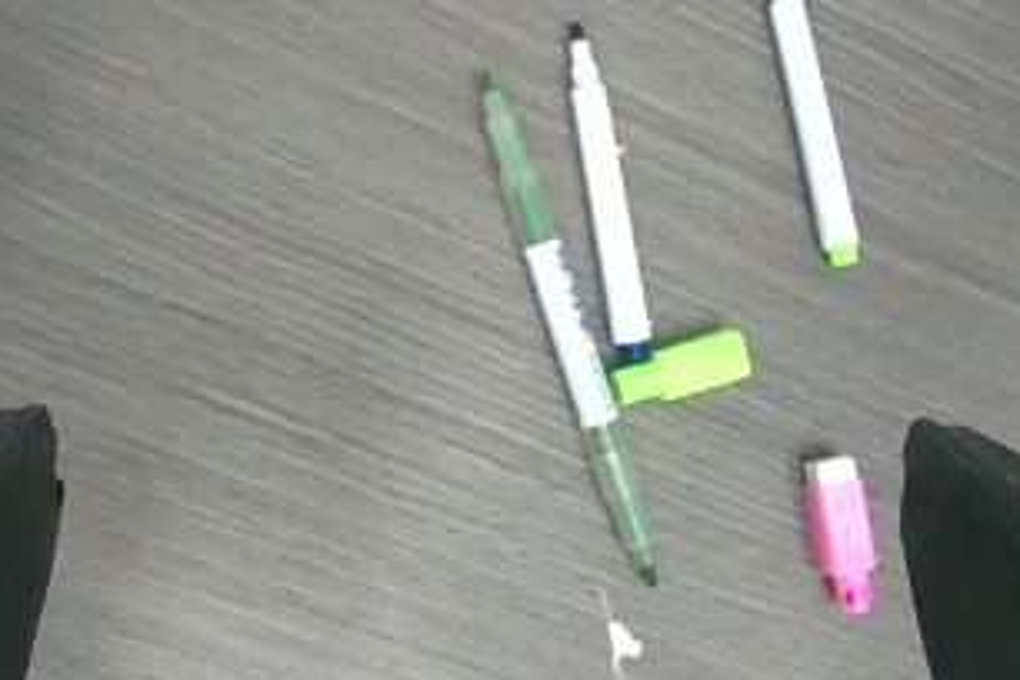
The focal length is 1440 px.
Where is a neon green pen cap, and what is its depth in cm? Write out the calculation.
Position in the image: (701, 365)
Edge pixels: (614, 390), (748, 348)
Size in pixels = √((748 - 614)² + (390 - 348)²) = 140 px
Real size ≈ 3.6 cm
Distance = focal length × real size / size in pixels = 1440 × 3.6 / 140 = 37.0 cm
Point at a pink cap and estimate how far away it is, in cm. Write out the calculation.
Position in the image: (838, 508)
Edge pixels: (831, 457), (849, 612)
Size in pixels = √((849 - 831)² + (612 - 457)²) = 156 px
Real size ≈ 4.2 cm
Distance = focal length × real size / size in pixels = 1440 × 4.2 / 156 = 38.8 cm
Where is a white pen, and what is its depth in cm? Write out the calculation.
Position in the image: (601, 175)
Edge pixels: (575, 27), (636, 362)
Size in pixels = √((636 - 575)² + (362 - 27)²) = 341 px
Real size ≈ 8.7 cm
Distance = focal length × real size / size in pixels = 1440 × 8.7 / 341 = 36.7 cm
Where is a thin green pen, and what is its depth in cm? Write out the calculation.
Position in the image: (575, 348)
Edge pixels: (486, 74), (652, 585)
Size in pixels = √((652 - 486)² + (585 - 74)²) = 537 px
Real size ≈ 13.7 cm
Distance = focal length × real size / size in pixels = 1440 × 13.7 / 537 = 36.7 cm
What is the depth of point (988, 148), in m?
0.400
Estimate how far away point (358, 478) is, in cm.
35.9
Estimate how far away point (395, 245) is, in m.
0.362
